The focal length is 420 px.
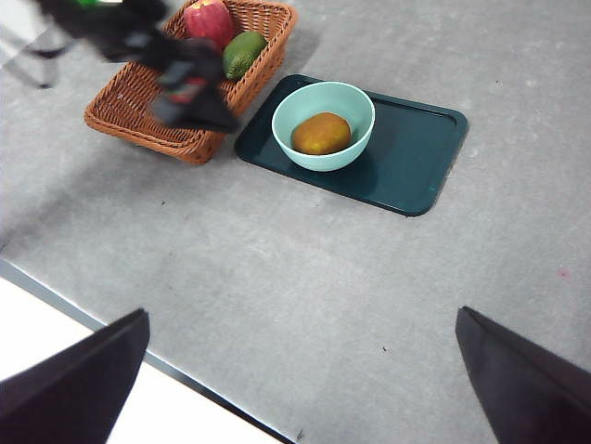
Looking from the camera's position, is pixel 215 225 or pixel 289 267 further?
pixel 215 225

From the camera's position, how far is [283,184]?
0.518m

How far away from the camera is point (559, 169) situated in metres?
0.462

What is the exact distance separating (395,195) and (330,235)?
0.289 feet

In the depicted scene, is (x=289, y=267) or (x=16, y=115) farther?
(x=16, y=115)

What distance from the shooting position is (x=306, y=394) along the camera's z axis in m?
0.386

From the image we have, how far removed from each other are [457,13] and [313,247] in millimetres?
441

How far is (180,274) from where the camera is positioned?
0.474 m

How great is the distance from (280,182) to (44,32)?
619mm

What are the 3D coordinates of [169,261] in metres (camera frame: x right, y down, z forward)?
(-0.145, 0.046, 0.486)

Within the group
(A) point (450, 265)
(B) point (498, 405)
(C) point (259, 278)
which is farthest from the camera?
(C) point (259, 278)

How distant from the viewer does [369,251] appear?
1.476 ft

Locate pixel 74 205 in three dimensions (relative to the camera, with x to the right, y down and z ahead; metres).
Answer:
(-0.289, -0.021, 0.556)

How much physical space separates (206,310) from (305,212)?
6.15 inches

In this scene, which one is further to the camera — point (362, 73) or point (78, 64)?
point (78, 64)

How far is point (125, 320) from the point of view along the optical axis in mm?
112

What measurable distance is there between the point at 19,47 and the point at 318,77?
585 millimetres

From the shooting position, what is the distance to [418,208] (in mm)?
461

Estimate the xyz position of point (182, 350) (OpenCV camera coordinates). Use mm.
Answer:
(-115, 130, 428)

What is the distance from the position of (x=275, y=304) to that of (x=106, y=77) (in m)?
0.501

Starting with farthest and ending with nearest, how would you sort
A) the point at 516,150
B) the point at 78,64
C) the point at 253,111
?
the point at 78,64 → the point at 253,111 → the point at 516,150

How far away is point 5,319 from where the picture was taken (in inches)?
19.11

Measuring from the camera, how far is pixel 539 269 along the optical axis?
0.408 metres
